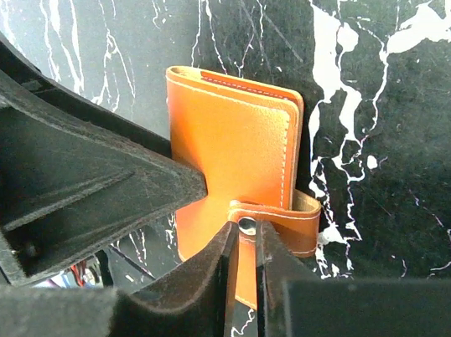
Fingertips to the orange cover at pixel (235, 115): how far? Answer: 1.8 inches
